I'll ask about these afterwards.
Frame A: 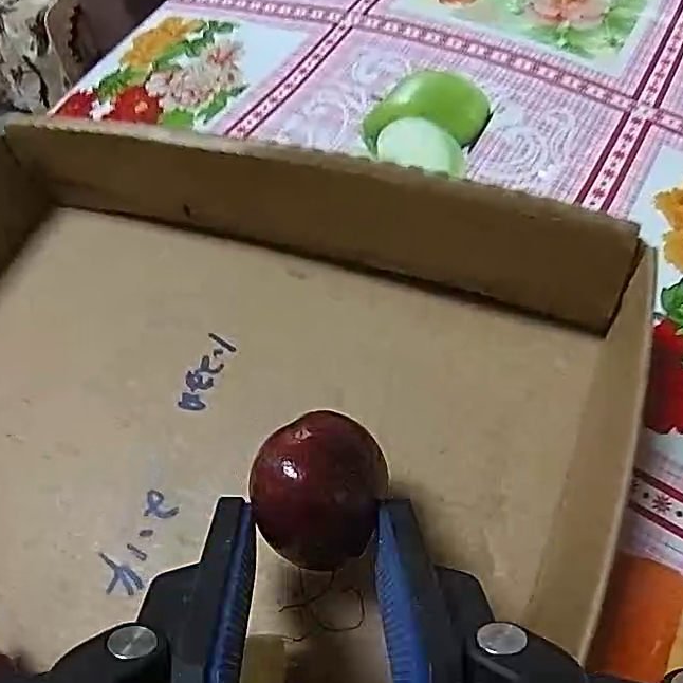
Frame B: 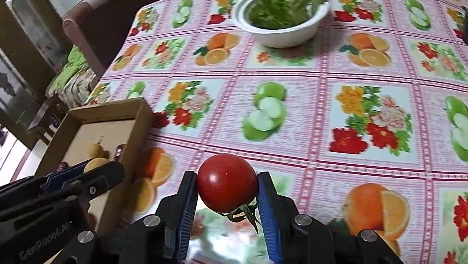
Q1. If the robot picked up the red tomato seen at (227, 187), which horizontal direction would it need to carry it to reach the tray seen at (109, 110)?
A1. Left

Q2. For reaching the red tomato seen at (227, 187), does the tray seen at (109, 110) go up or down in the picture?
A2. Down

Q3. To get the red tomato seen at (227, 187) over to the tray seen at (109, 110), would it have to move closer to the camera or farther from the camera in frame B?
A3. Farther

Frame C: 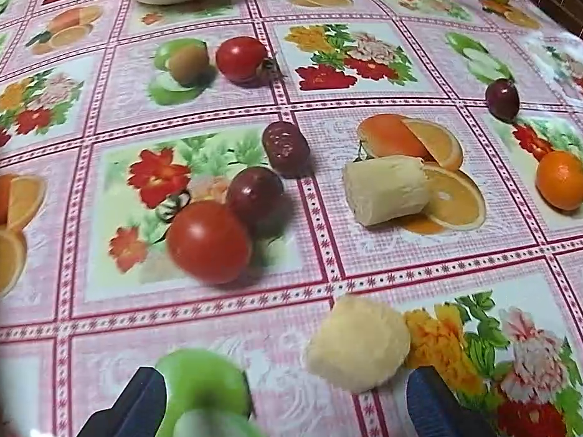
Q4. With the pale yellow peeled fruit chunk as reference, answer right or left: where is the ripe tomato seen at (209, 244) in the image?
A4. Left

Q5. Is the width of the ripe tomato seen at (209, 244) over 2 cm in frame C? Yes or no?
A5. Yes

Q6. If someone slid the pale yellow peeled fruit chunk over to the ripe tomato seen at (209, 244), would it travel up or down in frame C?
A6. Up

